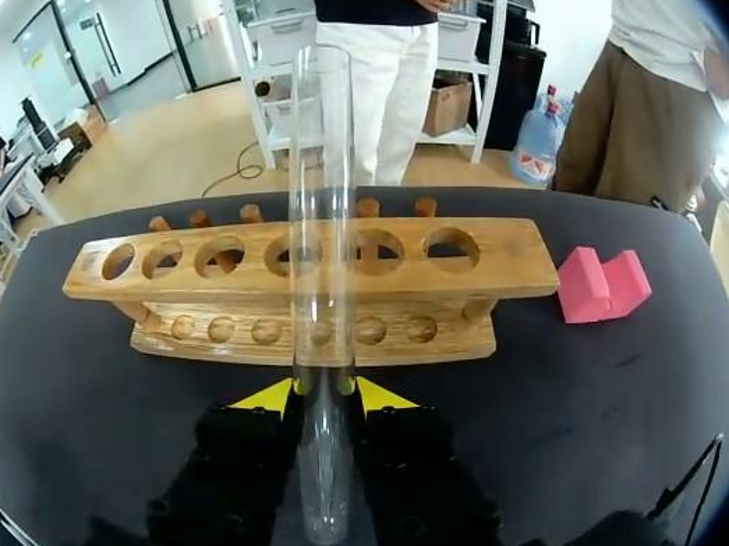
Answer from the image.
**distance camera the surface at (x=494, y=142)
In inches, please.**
61.0 inches.

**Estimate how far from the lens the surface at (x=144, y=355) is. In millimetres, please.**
161 millimetres.

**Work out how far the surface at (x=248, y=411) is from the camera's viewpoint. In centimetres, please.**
7.3 centimetres.

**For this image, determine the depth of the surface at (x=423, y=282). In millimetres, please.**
99 millimetres.

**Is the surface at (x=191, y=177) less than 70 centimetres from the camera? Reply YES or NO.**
NO.

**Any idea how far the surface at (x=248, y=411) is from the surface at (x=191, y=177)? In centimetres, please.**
186.2 centimetres.

